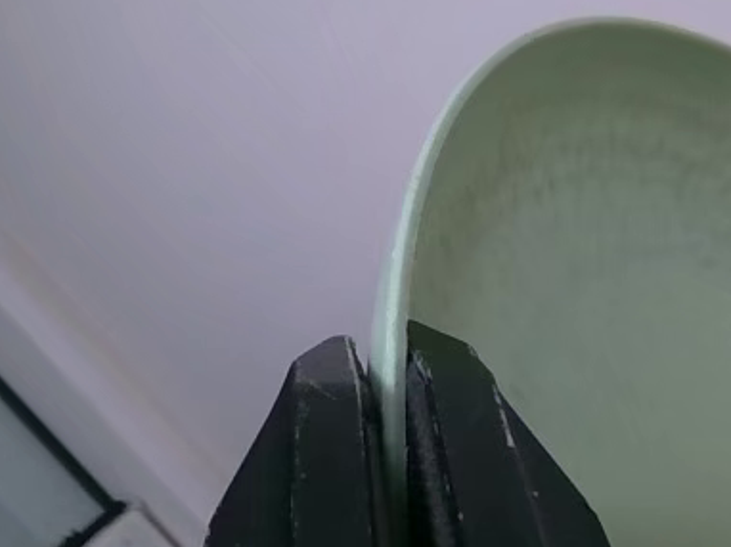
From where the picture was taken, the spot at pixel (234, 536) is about 6 cm away.
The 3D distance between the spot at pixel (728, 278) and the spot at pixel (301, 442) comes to 14 cm.
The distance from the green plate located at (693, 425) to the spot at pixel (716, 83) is 7 cm.
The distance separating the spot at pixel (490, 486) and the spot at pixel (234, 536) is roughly 2 cm.
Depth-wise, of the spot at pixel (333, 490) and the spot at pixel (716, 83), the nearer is the spot at pixel (333, 490).
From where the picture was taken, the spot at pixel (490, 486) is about 7 cm away.
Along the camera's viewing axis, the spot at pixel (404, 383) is 8 cm out.
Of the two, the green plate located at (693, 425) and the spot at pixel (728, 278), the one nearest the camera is the green plate located at (693, 425).
